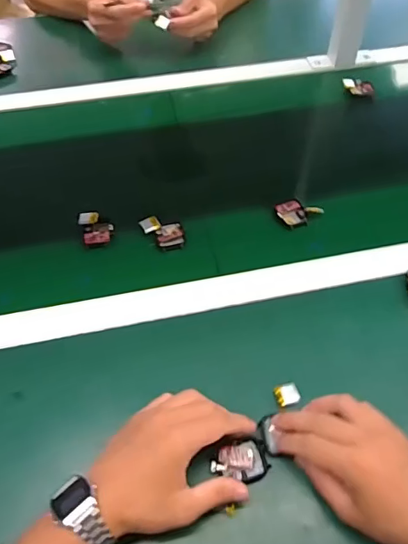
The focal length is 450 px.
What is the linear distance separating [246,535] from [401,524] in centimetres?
12.4

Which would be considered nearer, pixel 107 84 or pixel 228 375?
pixel 228 375

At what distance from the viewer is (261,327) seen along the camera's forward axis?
0.51 m

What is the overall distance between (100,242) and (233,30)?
2.058 feet

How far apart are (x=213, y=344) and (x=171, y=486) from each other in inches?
6.90

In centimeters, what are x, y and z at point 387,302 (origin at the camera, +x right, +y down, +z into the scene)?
(20.5, 3.4, 50.7)

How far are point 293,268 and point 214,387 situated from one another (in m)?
0.17

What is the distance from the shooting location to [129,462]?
0.35 metres

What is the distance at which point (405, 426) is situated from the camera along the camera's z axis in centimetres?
46.2

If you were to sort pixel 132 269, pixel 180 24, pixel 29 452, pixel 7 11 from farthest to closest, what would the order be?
pixel 7 11
pixel 180 24
pixel 132 269
pixel 29 452

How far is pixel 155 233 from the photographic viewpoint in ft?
1.84

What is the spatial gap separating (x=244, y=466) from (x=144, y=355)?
0.15m

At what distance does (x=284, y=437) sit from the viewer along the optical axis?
0.41 meters

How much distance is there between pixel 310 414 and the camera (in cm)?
40.1

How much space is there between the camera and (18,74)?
0.78 m

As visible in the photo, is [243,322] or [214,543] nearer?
[214,543]

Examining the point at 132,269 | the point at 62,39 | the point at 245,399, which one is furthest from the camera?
the point at 62,39

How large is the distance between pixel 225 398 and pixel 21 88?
0.64 metres

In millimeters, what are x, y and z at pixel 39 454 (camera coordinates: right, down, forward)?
(-157, 174, 442)

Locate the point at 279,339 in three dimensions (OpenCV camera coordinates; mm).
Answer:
(83, 75, 501)

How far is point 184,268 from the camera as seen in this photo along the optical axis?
1.824 feet

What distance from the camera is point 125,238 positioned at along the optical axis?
559 mm

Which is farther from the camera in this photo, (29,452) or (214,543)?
(29,452)
